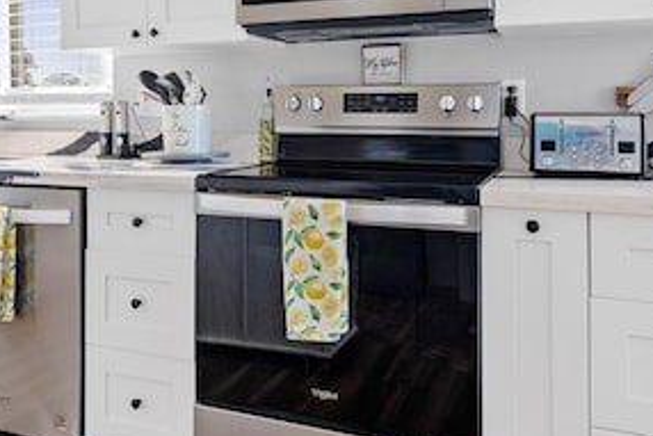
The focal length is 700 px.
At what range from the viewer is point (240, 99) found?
2.62 meters

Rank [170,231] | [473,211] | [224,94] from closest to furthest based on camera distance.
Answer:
1. [473,211]
2. [170,231]
3. [224,94]

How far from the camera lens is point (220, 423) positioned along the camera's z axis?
2065 millimetres

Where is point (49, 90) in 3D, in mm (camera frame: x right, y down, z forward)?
(-1271, -585, 3070)

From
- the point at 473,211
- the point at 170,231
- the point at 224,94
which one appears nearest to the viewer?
the point at 473,211

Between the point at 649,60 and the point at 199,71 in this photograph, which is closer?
the point at 649,60

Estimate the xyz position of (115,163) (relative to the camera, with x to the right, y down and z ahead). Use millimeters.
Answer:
(-763, -201, 2468)

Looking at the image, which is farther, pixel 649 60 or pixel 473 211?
pixel 649 60

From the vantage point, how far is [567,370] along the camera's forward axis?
175cm

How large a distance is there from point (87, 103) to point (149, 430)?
1.49 meters

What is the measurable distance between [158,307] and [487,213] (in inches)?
39.5

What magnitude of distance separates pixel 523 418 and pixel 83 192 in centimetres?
140

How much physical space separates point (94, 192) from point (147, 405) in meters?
0.66

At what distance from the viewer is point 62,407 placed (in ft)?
7.46

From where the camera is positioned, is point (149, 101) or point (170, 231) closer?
point (170, 231)

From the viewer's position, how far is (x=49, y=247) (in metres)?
2.20

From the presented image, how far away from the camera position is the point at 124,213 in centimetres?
211

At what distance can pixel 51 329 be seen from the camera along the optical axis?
7.37 ft

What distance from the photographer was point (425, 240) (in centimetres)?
178

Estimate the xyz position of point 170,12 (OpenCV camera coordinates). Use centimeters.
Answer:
(-55, -72, 235)

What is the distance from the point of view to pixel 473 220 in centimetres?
174

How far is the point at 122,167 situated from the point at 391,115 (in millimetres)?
894

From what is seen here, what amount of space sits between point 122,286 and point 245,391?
497mm
